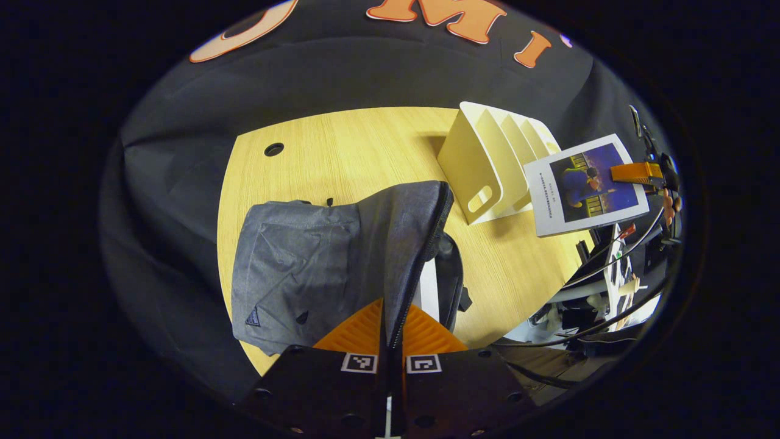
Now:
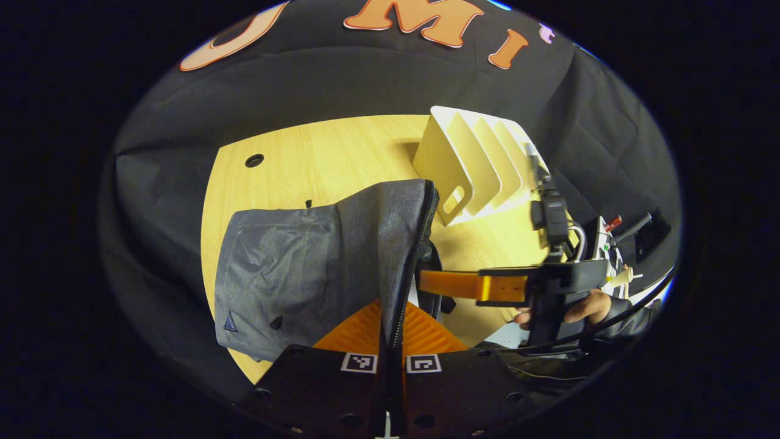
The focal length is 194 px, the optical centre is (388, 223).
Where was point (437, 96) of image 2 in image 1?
[464, 90]
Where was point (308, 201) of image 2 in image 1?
[330, 198]
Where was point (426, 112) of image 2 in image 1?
[454, 106]
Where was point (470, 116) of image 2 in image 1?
[498, 113]
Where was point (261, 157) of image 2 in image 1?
[281, 146]
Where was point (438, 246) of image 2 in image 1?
[459, 244]
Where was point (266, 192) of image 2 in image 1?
[287, 183]
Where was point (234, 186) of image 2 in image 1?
[253, 175]
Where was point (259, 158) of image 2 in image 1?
[279, 147]
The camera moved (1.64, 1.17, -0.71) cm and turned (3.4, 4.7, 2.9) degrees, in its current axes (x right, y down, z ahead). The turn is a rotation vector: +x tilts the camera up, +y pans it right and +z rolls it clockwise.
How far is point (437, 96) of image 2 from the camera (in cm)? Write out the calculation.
In image 1: (464, 90)
Lens distortion: too large to triangulate
Estimated depth ≈ 59.7 cm
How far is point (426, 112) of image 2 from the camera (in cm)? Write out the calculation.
In image 1: (454, 106)
Lens distortion: too large to triangulate
Estimated depth ≈ 69.2 cm
